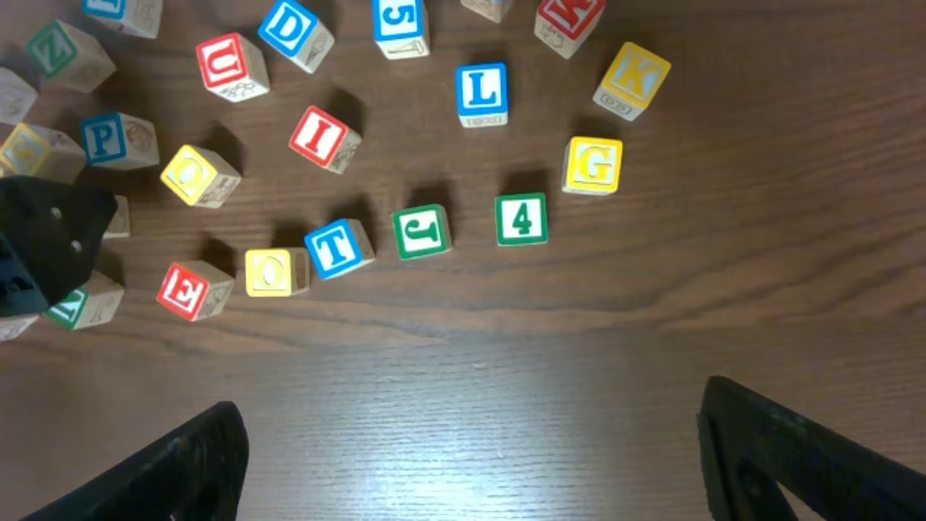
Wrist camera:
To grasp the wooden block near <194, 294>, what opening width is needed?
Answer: about 42 millimetres
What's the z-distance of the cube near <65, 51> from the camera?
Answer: about 307 millimetres
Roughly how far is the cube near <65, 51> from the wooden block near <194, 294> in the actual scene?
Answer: about 182 millimetres
